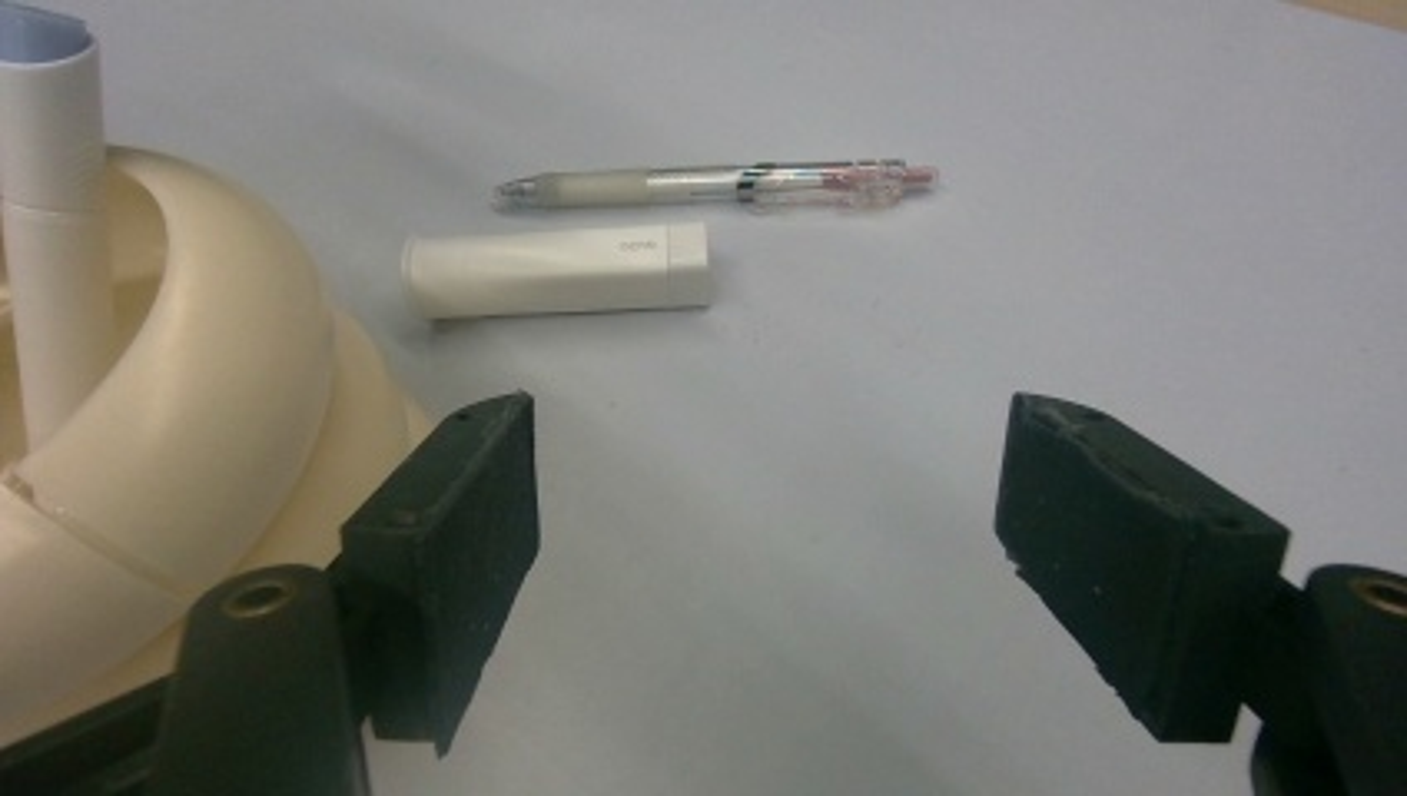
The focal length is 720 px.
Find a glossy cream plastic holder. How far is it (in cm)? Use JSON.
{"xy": [632, 266], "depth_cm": 20.6}
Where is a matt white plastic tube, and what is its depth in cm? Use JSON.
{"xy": [51, 91], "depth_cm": 10.6}
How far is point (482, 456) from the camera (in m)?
0.08
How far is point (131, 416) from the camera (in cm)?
9.4
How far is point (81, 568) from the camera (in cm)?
8.9
